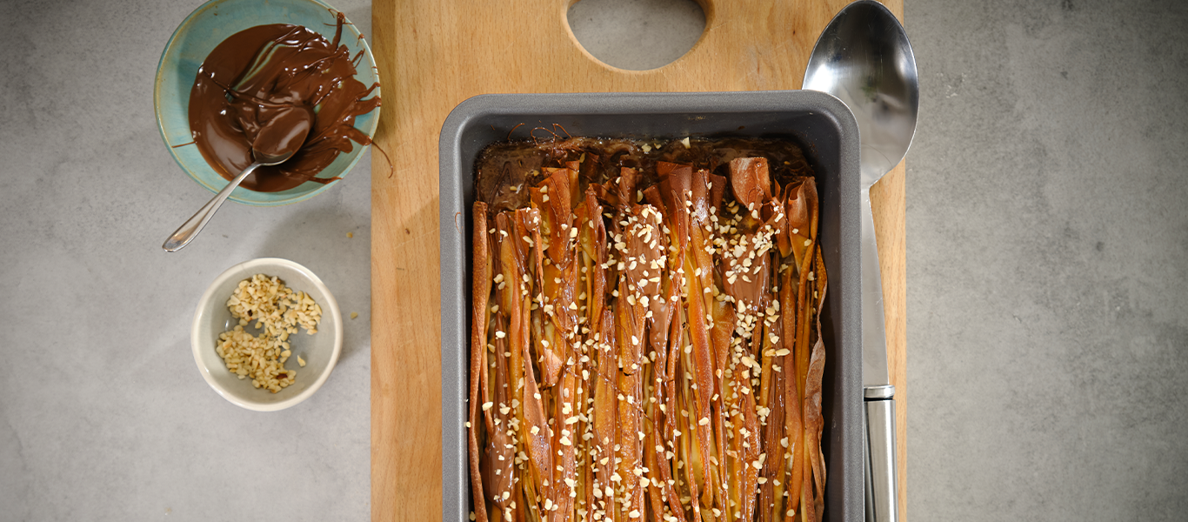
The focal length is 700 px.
Is the small white bowl at (298,341) more than 5 cm in width?
Yep.

Is the bowl of chopped nuts at (266,334) more than 4 cm in width?
Yep.

Say the depth of the small white bowl at (298,341). (in centimeters)
43.3

depth from camera for the spoon handle at (203,214)
(in centimeters)
38.9

